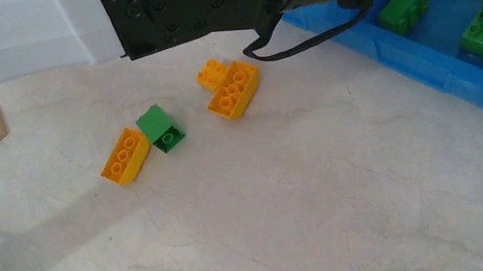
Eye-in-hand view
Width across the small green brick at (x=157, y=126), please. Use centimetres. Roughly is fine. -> ~3 centimetres
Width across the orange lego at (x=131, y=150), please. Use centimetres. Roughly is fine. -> ~4 centimetres
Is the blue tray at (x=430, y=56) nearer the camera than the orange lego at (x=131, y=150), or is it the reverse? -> the blue tray
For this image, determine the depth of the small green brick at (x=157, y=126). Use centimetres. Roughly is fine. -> ~44 centimetres
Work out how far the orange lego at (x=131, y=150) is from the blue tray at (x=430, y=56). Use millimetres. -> ~317 millimetres
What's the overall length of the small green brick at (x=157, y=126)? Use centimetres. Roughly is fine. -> ~5 centimetres
